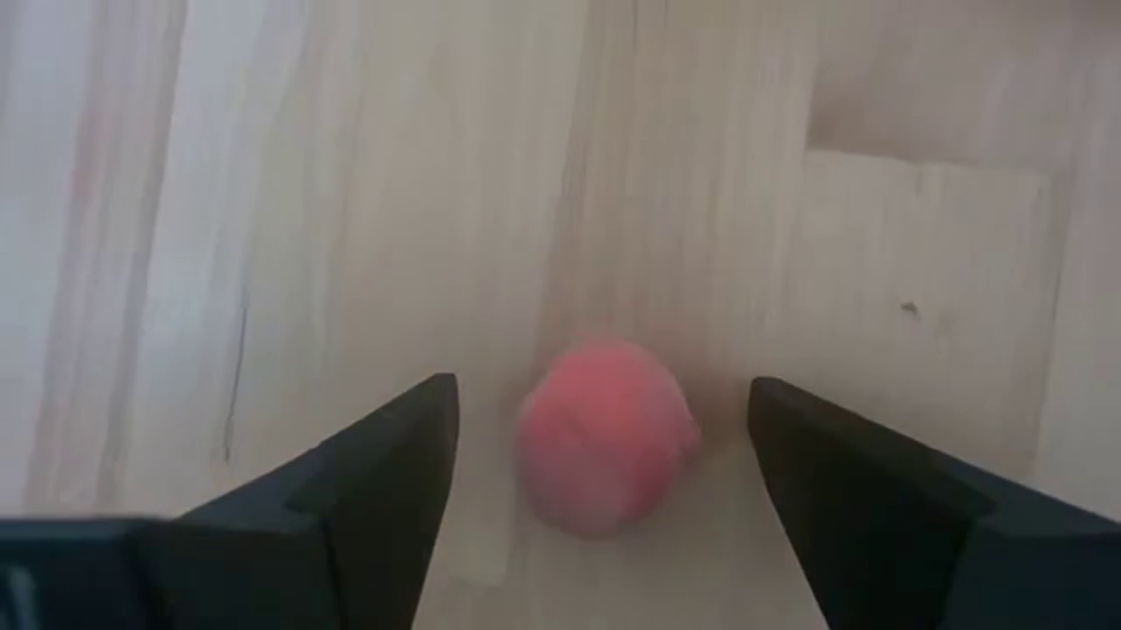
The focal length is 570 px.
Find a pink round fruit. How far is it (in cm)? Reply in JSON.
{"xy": [608, 436], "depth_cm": 8.9}
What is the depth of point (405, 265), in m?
0.118
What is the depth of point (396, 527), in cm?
7.0
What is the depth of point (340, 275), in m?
0.120
